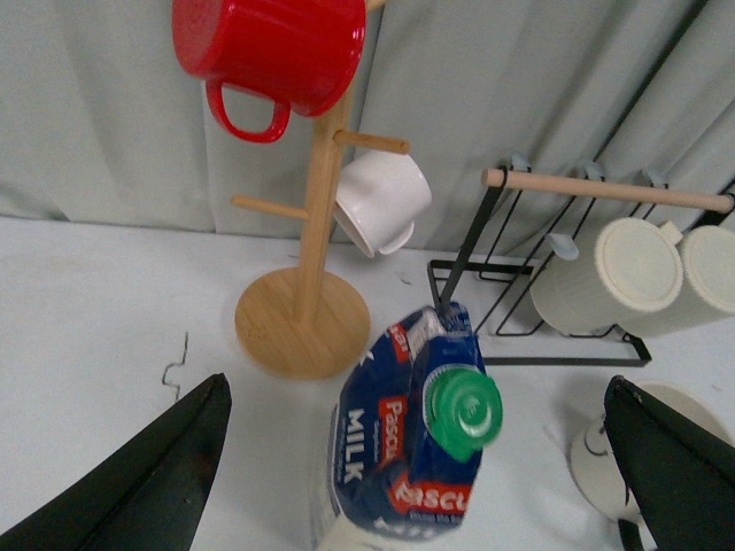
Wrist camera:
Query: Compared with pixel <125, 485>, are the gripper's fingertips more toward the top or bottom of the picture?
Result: Top.
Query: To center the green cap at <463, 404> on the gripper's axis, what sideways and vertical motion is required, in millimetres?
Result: 28 millimetres to the right, then 59 millimetres down.
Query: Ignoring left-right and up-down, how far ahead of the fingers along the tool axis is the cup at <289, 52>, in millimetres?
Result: 154 millimetres.
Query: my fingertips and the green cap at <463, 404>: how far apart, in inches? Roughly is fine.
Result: 3 inches.
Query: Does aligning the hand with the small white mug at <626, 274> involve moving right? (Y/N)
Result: Y.
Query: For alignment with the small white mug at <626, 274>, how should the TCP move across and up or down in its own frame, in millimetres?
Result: 182 millimetres to the right, then 94 millimetres down.
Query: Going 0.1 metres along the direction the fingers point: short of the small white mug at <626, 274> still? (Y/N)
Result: Y.
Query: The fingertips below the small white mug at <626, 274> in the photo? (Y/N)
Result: Y.
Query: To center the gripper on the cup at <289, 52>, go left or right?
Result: Left.
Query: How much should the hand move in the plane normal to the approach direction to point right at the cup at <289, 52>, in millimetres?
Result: 44 millimetres to the left, then 57 millimetres up.
